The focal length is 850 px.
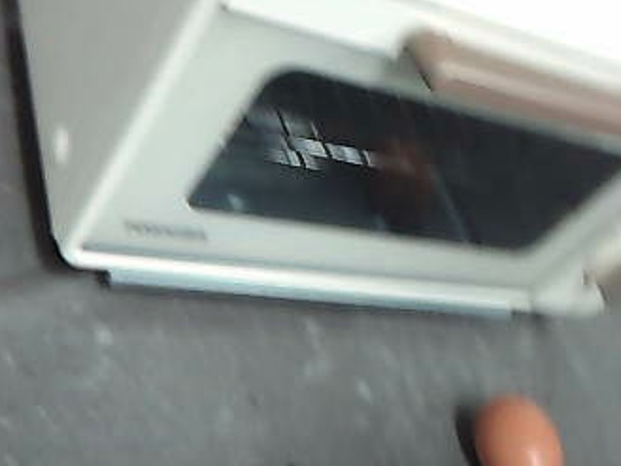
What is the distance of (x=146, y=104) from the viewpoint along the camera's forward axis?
0.32 m

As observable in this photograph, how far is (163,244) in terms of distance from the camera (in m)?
0.39

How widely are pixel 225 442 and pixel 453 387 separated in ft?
0.55

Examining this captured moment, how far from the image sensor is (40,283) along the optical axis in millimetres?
397

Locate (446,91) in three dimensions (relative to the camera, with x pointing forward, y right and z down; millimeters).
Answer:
(314, 49, -51)

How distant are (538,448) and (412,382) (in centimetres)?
7.7

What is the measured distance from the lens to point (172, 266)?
0.41 m

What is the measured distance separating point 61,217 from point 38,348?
0.06 m

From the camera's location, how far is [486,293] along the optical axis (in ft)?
1.72

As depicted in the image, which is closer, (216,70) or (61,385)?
(216,70)

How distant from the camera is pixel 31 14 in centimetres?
45.2

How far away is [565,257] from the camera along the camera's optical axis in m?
0.51

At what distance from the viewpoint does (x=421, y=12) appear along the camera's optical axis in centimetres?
31.6

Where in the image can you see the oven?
(416,116)

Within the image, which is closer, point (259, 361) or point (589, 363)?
point (259, 361)

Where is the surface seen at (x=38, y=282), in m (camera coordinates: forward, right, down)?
(0.397, -0.127, 0.023)

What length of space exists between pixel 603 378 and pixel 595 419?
4.4 centimetres

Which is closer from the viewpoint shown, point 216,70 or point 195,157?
point 216,70

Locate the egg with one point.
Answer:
[520, 449]
